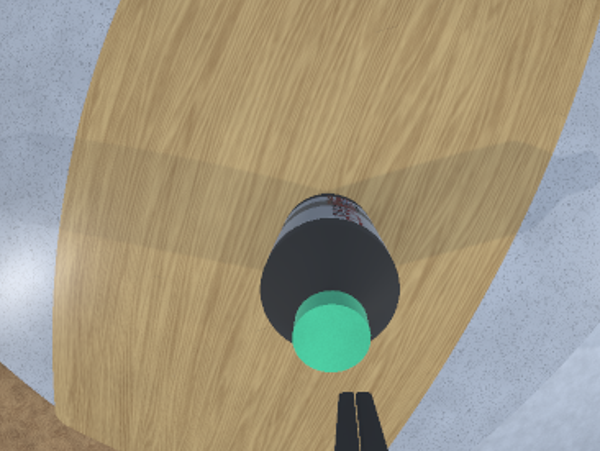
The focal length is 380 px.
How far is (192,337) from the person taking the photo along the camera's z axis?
309 millimetres

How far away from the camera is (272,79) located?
25.9 centimetres

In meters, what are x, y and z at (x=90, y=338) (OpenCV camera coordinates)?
(-0.205, 0.102, 0.318)

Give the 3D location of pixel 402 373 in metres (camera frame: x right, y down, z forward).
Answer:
(0.090, 0.128, 0.305)

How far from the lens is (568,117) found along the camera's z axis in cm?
24.7

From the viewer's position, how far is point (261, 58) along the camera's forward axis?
256 mm

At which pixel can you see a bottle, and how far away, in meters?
(330, 274), 0.156 meters

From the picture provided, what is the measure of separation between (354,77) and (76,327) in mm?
330

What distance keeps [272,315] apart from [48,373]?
1.086 ft

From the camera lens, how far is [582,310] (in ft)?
0.922

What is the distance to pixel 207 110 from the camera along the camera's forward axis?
26.7 centimetres

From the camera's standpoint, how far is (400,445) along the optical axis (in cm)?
32.5

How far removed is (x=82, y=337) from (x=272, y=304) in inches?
10.11

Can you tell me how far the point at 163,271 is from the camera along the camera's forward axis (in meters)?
0.297
